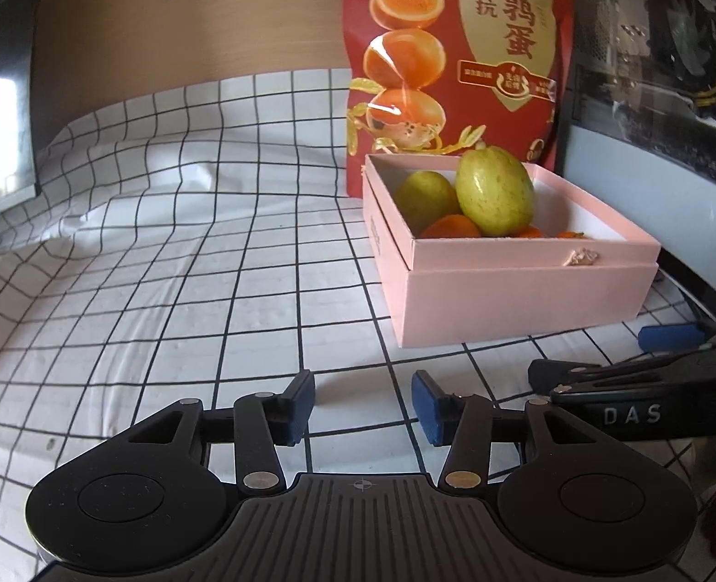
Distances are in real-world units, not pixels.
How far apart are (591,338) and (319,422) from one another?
18.5 centimetres

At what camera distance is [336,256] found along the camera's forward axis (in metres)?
0.283

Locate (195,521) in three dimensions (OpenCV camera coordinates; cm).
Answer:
(-2.8, 4.0, 4.5)

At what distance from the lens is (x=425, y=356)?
18.8 cm

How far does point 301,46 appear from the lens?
13.51 inches

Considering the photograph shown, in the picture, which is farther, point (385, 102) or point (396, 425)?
point (385, 102)

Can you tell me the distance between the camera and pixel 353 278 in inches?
10.03

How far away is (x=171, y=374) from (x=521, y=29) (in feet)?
1.427

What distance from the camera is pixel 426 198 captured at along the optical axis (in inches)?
10.62

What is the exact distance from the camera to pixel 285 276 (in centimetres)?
25.9

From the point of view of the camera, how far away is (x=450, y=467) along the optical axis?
64 millimetres

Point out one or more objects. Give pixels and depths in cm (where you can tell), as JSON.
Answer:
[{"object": "pink box", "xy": [521, 303], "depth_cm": 18.2}, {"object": "dark panel", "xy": [13, 110]}, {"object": "big green pear", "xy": [494, 190], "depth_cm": 21.2}, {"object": "red snack bag", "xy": [452, 74], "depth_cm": 28.7}, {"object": "white checked tablecloth", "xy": [200, 271], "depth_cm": 26.6}]

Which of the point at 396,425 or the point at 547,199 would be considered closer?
the point at 396,425

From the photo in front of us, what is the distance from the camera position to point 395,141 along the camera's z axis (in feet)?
1.118

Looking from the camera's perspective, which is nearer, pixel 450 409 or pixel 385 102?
pixel 450 409

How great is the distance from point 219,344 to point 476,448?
167 millimetres

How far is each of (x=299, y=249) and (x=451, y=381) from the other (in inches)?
7.03

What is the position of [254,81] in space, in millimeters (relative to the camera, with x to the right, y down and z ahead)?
(-128, -261, 356)
